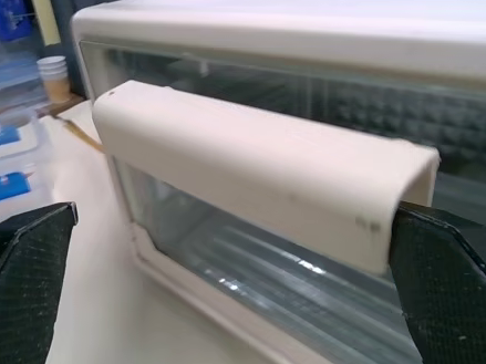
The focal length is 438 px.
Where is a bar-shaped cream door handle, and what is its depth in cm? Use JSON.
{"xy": [258, 168], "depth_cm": 11.6}
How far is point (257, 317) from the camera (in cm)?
23.3
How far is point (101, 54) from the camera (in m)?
0.225
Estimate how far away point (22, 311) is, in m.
0.073
